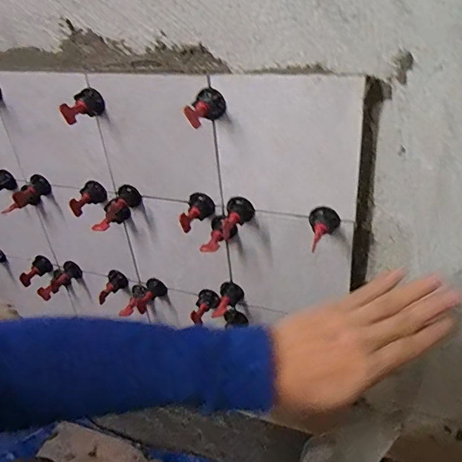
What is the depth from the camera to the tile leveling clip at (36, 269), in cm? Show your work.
Edges: (19, 280), (49, 260)
Real span parallel to the image plane: about 5.6 cm
Span in pixels = sqrt((49 - 19)^2 + (280 - 260)^2) = 36 px
Focal length: about 450 px
Distance from the camera = focal length * real span / span in pixels = 450 * 5.6 / 36 = 70.0 cm
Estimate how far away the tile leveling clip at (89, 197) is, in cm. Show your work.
Edges: (69, 207), (104, 187)
Real span parallel to the image plane: about 5.0 cm
Span in pixels = sqrt((104 - 69)^2 + (207 - 187)^2) = 40 px
Distance from the camera = focal length * real span / span in pixels = 450 * 5.0 / 40 = 56.2 cm
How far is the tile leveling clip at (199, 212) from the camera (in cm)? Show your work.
Edges: (179, 223), (212, 199)
Real span parallel to the image plane: about 4.6 cm
Span in pixels = sqrt((212 - 179)^2 + (223 - 199)^2) = 41 px
Distance from the camera = focal length * real span / span in pixels = 450 * 4.6 / 41 = 50.5 cm
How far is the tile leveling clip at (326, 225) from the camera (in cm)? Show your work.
Edges: (314, 208), (314, 251)
Real span parallel to the image plane: about 4.5 cm
Span in pixels = 251 - 208 = 43 px
Distance from the camera = focal length * real span / span in pixels = 450 * 4.5 / 43 = 47.1 cm
